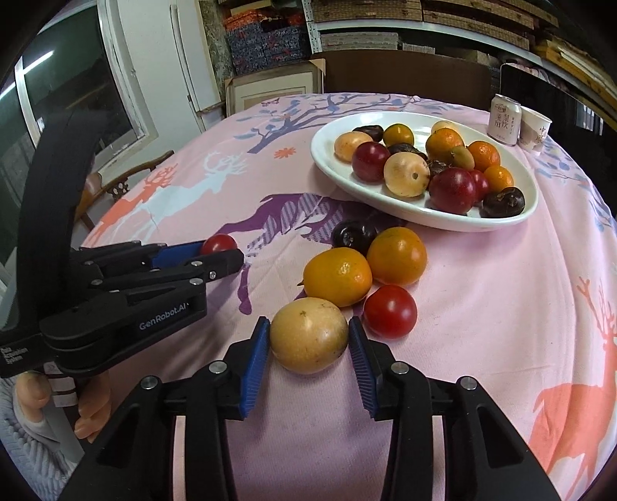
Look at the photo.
nearer to lens (the white plate at (410, 209) / the tan round fruit at (309, 329)) = the tan round fruit
distance the white plate at (410, 209) to the cloth at (493, 329) = 4 inches
